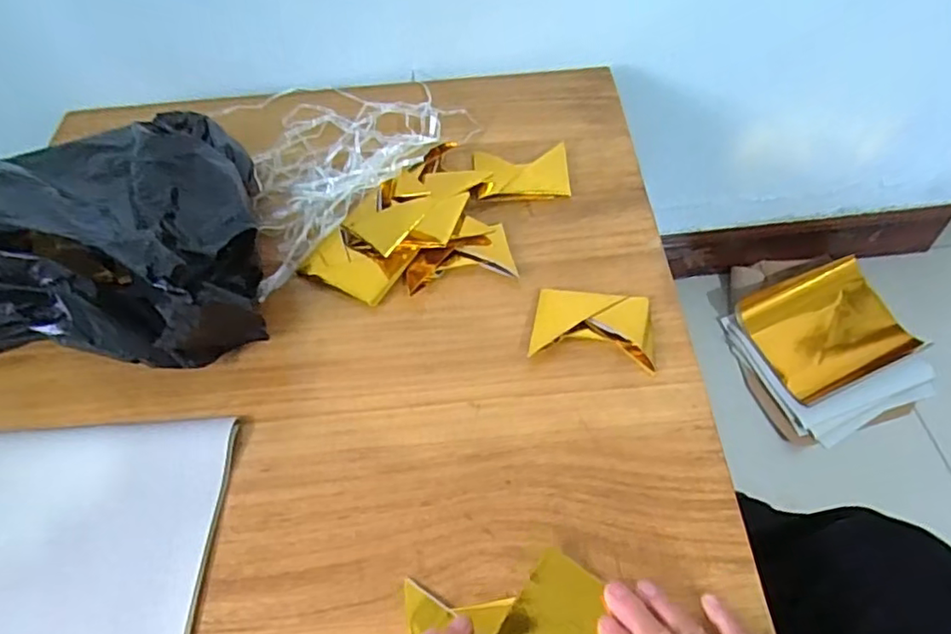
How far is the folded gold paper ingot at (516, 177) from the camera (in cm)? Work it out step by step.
Opposite edges: (472, 167), (567, 156)
Real size ≈ 9.9 cm
Apparent size = √((567 - 472)² + (167 - 156)²) = 96 px
Focal length ≈ 610 px
Depth = focal length · real size / apparent size = 610 · 9.9 / 96 = 62.9 cm
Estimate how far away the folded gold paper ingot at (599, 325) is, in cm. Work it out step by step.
Opposite edges: (533, 319), (652, 335)
Real size ≈ 10.1 cm
Apparent size = √((652 - 533)² + (335 - 319)²) = 120 px
Depth = focal length · real size / apparent size = 610 · 10.1 / 120 = 51.3 cm
